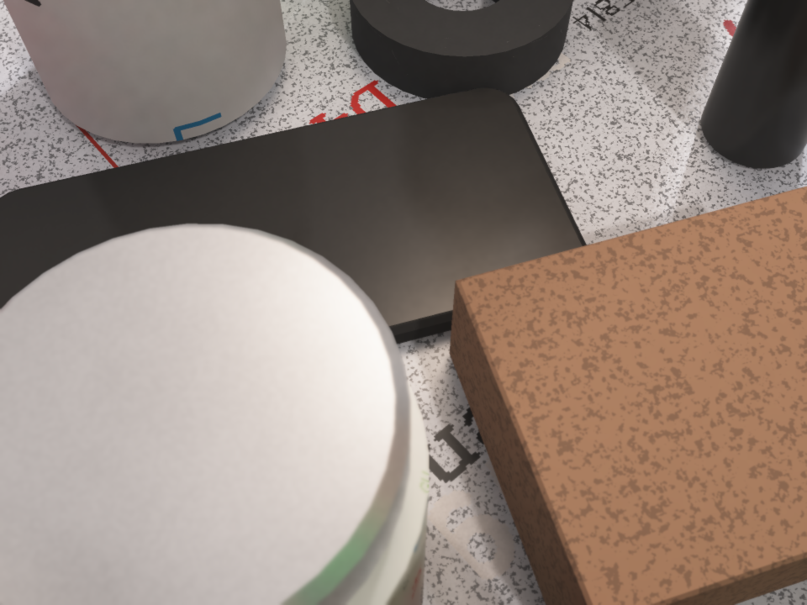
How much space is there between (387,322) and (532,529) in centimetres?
6.4

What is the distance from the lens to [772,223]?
206mm

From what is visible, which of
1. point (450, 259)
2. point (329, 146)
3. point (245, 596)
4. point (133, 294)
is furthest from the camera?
point (329, 146)

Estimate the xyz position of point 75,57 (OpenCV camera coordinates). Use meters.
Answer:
(-0.086, -0.064, 0.234)

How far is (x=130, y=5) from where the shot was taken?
8.59 inches

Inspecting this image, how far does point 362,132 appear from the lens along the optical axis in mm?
259

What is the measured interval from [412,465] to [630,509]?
0.07 m

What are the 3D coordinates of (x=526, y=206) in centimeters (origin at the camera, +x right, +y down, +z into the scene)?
(3.4, -2.6, 24.5)

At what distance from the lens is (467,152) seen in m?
0.26

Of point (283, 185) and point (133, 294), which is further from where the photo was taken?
point (283, 185)

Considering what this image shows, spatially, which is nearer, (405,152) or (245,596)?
(245,596)

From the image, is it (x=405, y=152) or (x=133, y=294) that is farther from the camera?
(x=405, y=152)

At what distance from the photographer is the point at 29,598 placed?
0.325 ft

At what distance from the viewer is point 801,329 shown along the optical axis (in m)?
0.19

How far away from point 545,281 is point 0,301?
139 millimetres

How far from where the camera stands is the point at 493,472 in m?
0.21

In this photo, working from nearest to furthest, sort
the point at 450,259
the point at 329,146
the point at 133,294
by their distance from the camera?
the point at 133,294
the point at 450,259
the point at 329,146

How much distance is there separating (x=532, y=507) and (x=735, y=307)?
0.06 metres

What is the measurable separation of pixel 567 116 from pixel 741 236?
0.08 m

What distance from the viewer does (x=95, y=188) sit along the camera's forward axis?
249mm

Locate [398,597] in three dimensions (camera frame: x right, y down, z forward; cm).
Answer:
(-0.1, 4.2, 12.6)

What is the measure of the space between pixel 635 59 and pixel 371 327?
0.20 meters

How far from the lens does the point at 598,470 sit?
17.6 centimetres
